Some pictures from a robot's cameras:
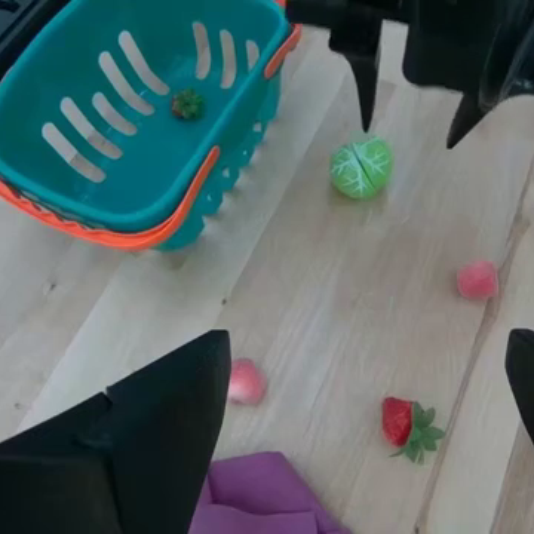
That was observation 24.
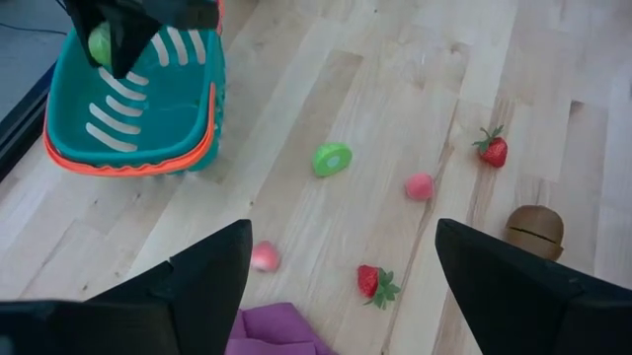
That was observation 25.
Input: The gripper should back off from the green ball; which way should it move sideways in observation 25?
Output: right
